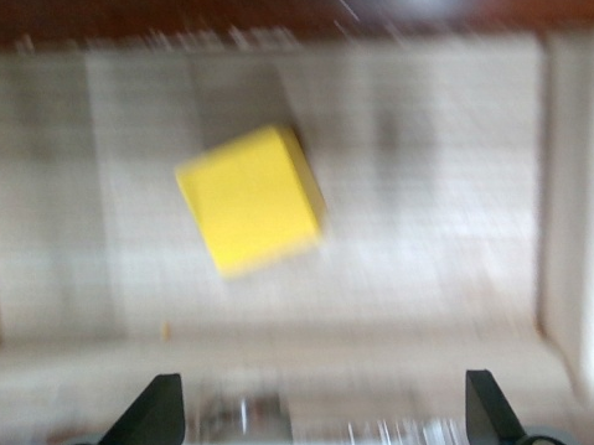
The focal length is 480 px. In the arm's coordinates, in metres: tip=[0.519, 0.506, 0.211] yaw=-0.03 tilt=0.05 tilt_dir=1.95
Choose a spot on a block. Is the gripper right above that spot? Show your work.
Block: at (251, 200)
Spot straight below the gripper: (341, 285)
Gap right in the picture ≈ -0.041 m
Gap up in the picture ≈ 0.058 m
Picture right, in the arm's axes = (cos(yaw), sin(yaw)) = (cos(-0.03), sin(-0.03)) = (1.000, -0.030)
Picture up, in the arm's axes = (-sin(yaw), cos(yaw)) = (0.030, 1.000)
Move = gap right × picture right + gap up × picture up = -0.041 × (1.000, -0.030) + 0.058 × (0.030, 1.000) = (-0.039, 0.059) m
Goal = tip + move = (0.519, 0.506) + (-0.039, 0.059) = (0.480, 0.565) m
Distance to move = √((-0.039)² + 0.059²) = 0.071 m
Lined up (within 0.02 m)? 0.071 ≥ 0.02, so no
